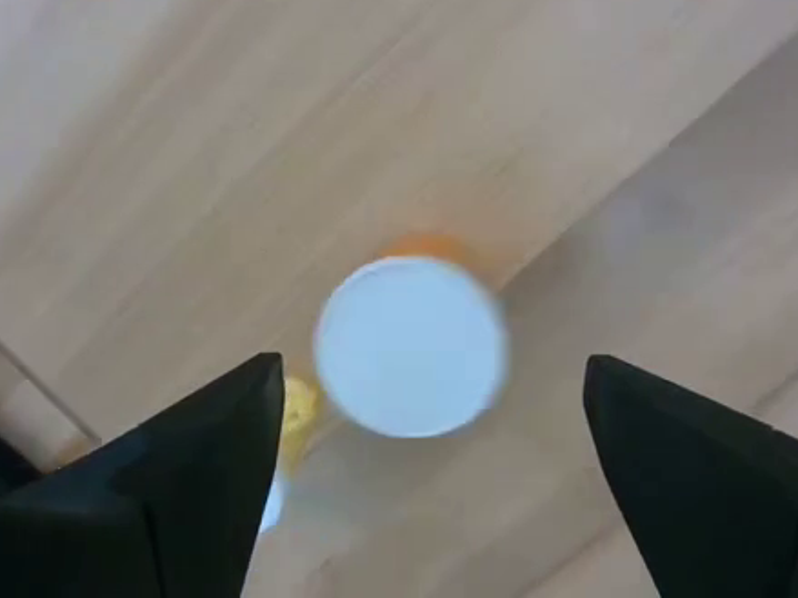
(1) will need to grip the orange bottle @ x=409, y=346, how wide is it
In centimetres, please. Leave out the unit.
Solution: 4.7
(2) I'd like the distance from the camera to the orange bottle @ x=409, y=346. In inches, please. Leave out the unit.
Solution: 5.6
